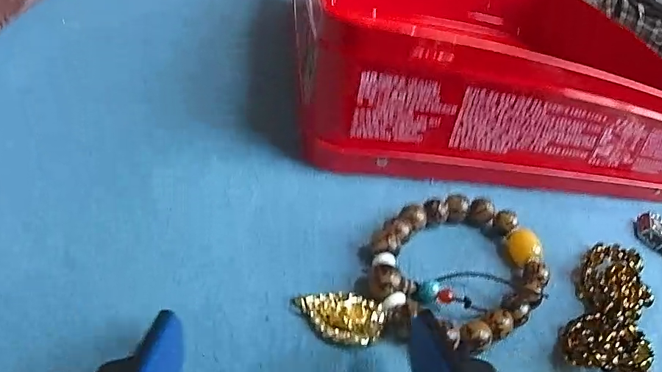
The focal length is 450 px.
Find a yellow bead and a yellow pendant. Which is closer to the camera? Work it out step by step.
Yellow bead: pixel (524, 246), depth ≈ 15.9 cm
Yellow pendant: pixel (340, 316), depth ≈ 13.4 cm
Comparison: 13.4 < 15.9
Answer: yellow pendant
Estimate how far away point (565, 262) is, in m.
0.166
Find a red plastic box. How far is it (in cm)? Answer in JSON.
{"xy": [438, 67], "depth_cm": 15.6}
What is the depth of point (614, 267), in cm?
15.3
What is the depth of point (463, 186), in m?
0.194
